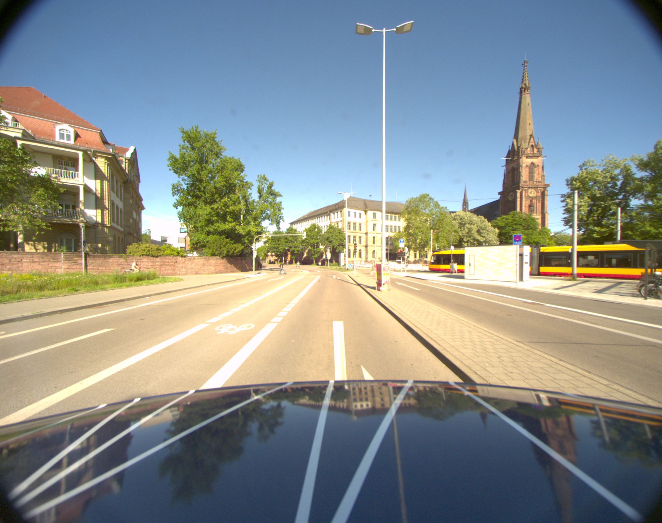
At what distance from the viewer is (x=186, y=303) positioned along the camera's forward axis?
33.3 ft

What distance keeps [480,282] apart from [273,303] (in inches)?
615

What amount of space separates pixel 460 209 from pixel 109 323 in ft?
256

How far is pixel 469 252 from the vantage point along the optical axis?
19775 millimetres

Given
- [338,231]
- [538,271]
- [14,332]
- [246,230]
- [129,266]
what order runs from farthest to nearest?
[338,231] > [246,230] > [538,271] > [129,266] > [14,332]

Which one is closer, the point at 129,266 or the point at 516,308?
the point at 516,308

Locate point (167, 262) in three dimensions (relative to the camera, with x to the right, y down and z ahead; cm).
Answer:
(-1768, -20, 2487)

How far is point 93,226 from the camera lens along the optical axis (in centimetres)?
2922

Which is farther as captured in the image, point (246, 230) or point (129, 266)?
point (246, 230)

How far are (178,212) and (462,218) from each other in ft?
231

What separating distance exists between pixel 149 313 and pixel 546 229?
351ft

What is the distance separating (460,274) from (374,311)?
22197mm

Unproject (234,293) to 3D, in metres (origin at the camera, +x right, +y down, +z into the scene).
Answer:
(-5.63, 1.68, 13.43)

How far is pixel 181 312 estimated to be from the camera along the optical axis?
27.2 ft

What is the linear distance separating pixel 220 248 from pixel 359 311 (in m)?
28.1

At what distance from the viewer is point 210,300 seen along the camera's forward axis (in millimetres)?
11008

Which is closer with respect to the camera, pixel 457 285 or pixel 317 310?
pixel 317 310

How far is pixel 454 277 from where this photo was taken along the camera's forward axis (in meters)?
23.2

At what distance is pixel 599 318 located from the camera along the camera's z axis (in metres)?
7.10

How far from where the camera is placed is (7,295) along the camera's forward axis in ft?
33.1

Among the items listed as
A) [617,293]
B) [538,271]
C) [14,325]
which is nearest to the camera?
[14,325]

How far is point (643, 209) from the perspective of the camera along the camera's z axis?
3500 centimetres

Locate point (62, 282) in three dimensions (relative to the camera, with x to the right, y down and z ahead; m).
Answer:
(-14.21, 0.98, 12.23)
